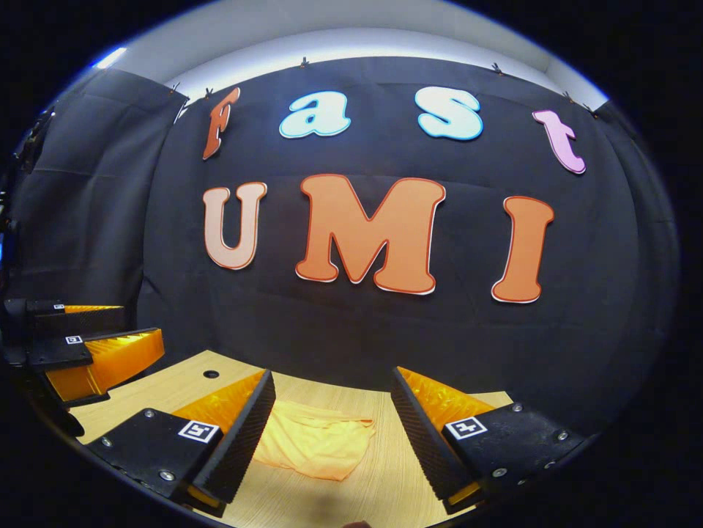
Depth of pixel (158, 367) from the viewer?
A. 12.8 centimetres B. 56.3 centimetres C. 26.8 centimetres
B

Is the distance from the camera to pixel (272, 327) greater than the distance to pixel (428, 150)?
A. Yes B. No
A

Is pixel (276, 378) more than 110 centimetres from where the picture was taken?
A. Yes B. No
B

From the camera, how far is pixel (293, 129)?
A. 27.4 centimetres B. 123.3 centimetres C. 58.2 centimetres
C

